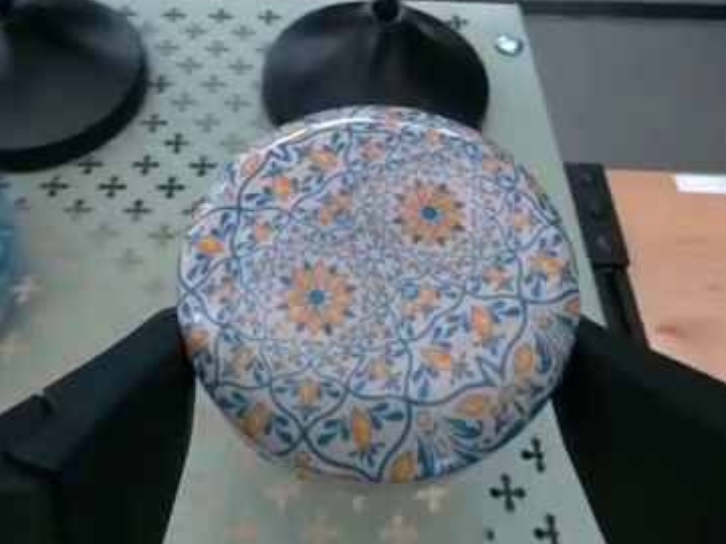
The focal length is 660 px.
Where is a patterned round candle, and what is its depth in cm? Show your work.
Position in the image: (382, 301)
Endpoints: (178, 295), (577, 295)
Apparent span = 577 - 178 = 399 px
Actual span ≈ 6.2 cm
Depth = focal length × actual span / apparent span = 660 × 6.2 / 399 = 10.3 cm
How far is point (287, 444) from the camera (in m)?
0.093
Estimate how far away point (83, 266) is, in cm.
17.0
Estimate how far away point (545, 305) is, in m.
0.100
